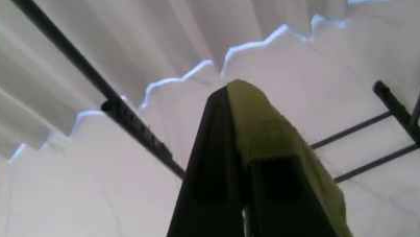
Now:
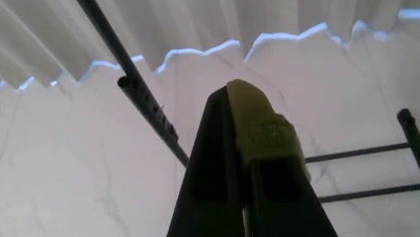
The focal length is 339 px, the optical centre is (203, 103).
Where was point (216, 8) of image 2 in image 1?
[182, 34]
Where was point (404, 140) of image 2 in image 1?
[386, 109]
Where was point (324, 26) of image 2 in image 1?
[285, 27]
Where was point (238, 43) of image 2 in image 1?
[210, 62]
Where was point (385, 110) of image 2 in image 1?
[360, 87]
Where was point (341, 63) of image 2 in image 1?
[309, 56]
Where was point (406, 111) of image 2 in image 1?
[380, 82]
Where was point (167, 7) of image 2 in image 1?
[136, 44]
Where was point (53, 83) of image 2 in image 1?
[44, 144]
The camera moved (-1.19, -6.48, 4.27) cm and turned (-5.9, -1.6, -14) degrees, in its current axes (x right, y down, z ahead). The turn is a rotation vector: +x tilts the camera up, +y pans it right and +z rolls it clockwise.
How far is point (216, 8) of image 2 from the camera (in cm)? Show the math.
In image 1: (182, 34)
Lens distortion: small
With the camera's turn undone = (182, 34) rotated by (5.9, 1.6, 14) degrees = (213, -5)
Disparity in y = -5 − 8 = -13 px
Pixels from centre = -5 − 103 = -108 px
Depth = (focal length × move down − pixels from centre × move ahead) / disparity = (339 × (-6.48) − (-108) × 4.27) / (-13) = (-2196.72 − (-461.16)) / (-13) = -1735.56 / (-13) = 133.5 cm
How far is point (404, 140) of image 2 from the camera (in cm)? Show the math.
In image 1: (386, 109)
Lens distortion: small
With the camera's turn undone = (386, 109) rotated by (5.9, 1.6, 14) degrees = (395, 120)
Disparity in y = 120 − 140 = -20 px
Pixels from centre = 120 − 103 = 17 px
Depth = (focal length × move down − pixels from centre × move ahead) / disparity = (339 × (-6.48) − 17 × 4.27) / (-20) = (-2196.72 − 72.59) / (-20) = -2269.31 / (-20) = 113.5 cm
